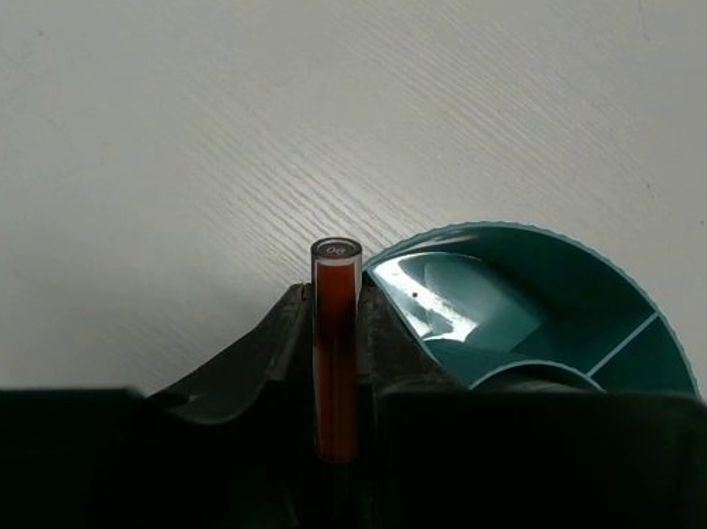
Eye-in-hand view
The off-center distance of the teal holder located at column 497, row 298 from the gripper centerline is 2.8in to the right.
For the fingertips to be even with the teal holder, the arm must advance 2.4in.
